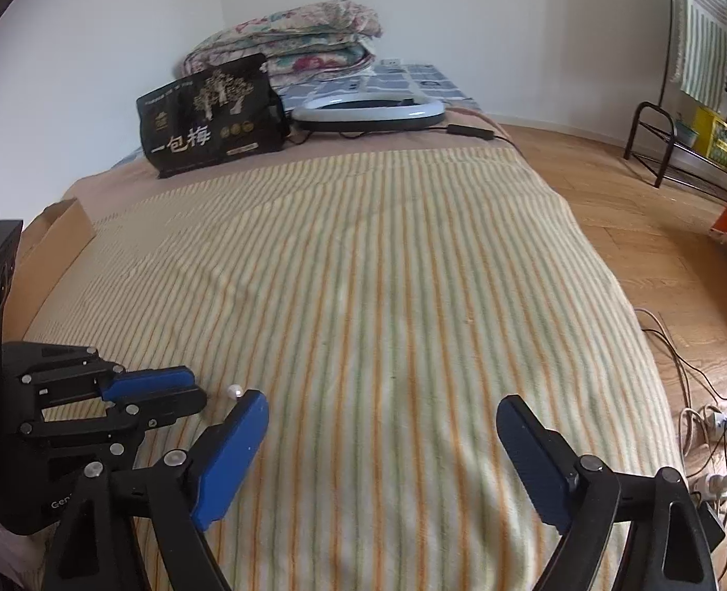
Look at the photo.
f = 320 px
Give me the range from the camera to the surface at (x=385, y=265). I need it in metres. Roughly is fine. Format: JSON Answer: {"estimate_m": 0.22}
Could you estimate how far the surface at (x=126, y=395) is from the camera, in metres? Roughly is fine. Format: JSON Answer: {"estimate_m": 0.13}
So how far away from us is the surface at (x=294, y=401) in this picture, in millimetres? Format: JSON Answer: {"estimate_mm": 156}
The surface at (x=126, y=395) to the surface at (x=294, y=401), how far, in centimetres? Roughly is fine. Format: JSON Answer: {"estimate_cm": 10}
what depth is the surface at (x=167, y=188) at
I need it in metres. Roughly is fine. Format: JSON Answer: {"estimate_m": 0.39}
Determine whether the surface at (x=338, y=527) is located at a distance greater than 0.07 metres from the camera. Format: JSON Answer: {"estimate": true}
